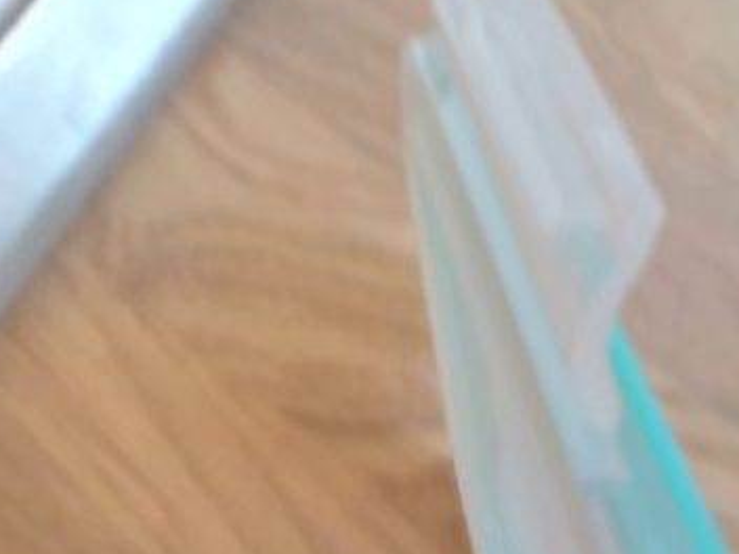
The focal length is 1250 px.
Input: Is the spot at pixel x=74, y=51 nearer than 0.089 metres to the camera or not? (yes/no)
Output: No
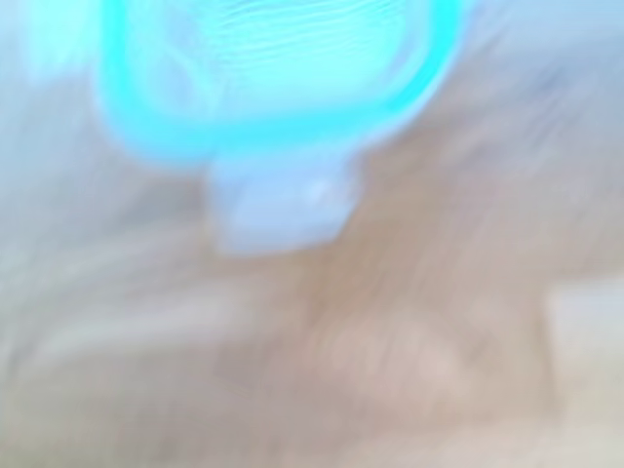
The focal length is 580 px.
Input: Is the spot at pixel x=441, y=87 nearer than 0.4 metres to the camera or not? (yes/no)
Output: Yes
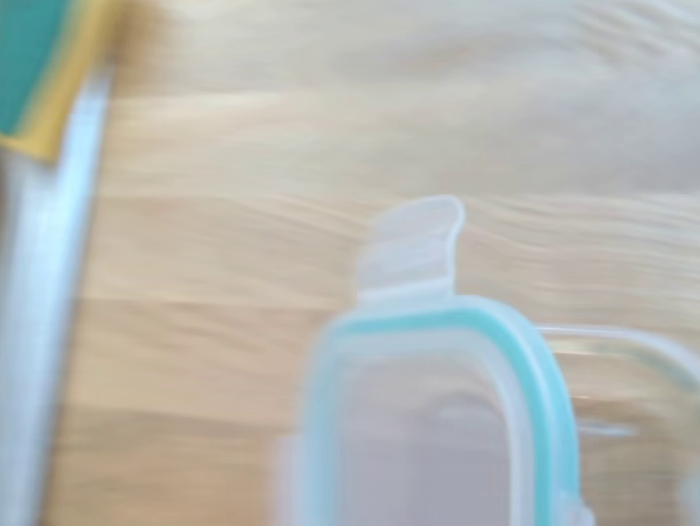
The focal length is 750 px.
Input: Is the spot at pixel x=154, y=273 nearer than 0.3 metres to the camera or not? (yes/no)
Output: No
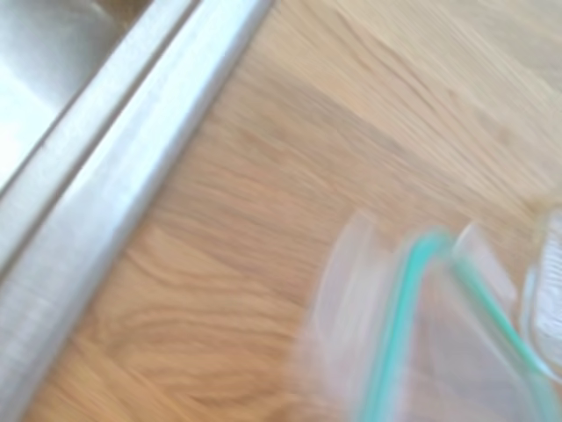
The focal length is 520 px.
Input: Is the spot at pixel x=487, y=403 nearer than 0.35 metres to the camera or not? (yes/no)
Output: Yes
